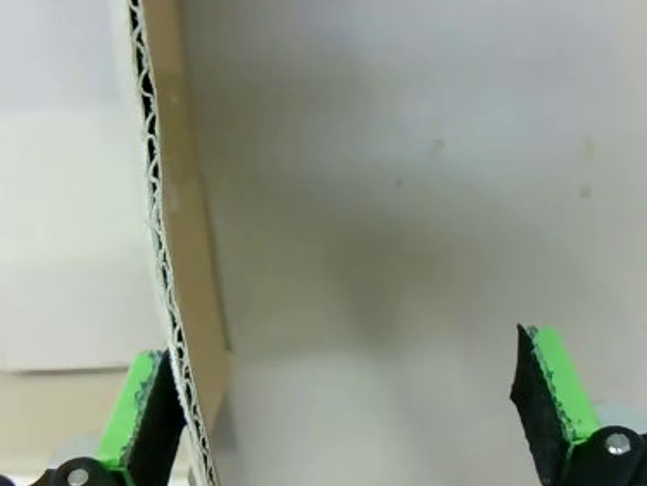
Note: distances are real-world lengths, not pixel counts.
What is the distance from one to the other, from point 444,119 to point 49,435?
0.763 feet

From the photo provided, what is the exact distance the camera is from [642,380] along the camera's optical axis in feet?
1.073

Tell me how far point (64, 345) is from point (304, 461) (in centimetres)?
14.5

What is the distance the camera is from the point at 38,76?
0.932 ft

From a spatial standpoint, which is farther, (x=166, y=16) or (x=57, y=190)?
(x=57, y=190)

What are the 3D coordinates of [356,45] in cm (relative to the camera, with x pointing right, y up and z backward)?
(1.5, 9.3, -28.7)

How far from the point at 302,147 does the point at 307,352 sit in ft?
0.344

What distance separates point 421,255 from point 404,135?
0.198ft

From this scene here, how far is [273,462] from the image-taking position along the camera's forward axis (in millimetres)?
339

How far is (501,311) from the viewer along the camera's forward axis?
31.7 centimetres

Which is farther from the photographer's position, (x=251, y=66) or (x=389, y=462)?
(x=389, y=462)

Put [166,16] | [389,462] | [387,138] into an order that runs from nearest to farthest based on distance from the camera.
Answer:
[166,16] → [387,138] → [389,462]

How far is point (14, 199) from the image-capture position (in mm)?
299

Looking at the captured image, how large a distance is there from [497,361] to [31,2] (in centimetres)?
30.3

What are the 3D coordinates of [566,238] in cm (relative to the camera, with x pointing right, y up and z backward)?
(12.4, 0.1, -30.8)

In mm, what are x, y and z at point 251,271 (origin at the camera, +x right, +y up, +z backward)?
(-36, -14, -313)

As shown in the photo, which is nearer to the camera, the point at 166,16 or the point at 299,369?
the point at 166,16

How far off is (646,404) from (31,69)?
38.3cm

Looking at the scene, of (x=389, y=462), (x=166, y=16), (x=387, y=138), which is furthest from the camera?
(x=389, y=462)

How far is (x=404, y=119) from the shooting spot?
0.295 metres

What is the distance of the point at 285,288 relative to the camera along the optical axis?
315mm

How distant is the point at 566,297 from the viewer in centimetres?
31.5

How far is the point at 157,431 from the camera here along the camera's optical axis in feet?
0.416
